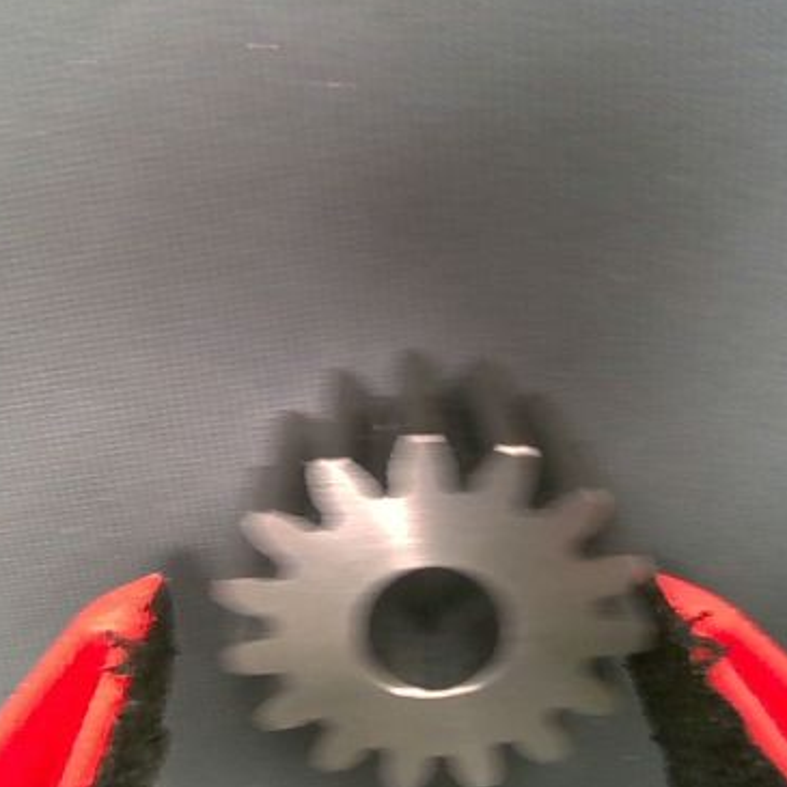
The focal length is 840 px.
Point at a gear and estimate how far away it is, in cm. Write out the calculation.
Position in the image: (477, 537)
Edge pixels: (236, 611), (637, 611)
Size in pixels = 637 − 236 = 401 px
Physical size ≈ 4.1 cm
Depth = focal length × physical size / size in pixels = 840 × 4.1 / 401 = 8.6 cm
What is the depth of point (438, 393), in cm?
9.7
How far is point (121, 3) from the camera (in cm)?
8.3
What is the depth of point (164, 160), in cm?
8.9
